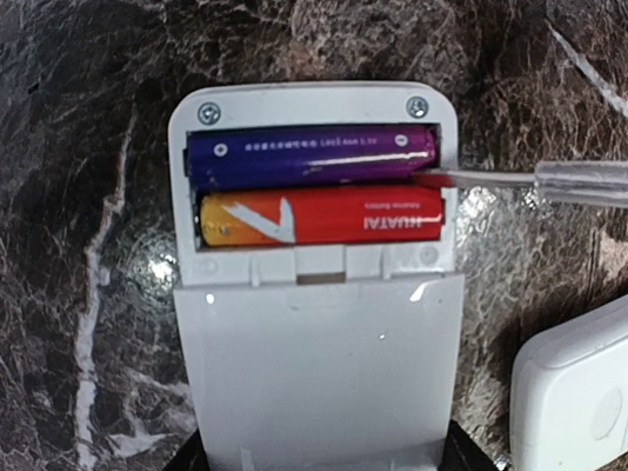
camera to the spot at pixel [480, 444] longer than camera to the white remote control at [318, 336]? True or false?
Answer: true
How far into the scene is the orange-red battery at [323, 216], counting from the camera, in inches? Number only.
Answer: 2.7
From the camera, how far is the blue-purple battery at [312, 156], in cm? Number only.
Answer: 6.7
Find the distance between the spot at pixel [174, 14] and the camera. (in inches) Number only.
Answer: 2.8
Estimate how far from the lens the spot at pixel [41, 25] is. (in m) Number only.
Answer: 0.070
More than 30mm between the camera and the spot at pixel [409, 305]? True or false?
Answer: true
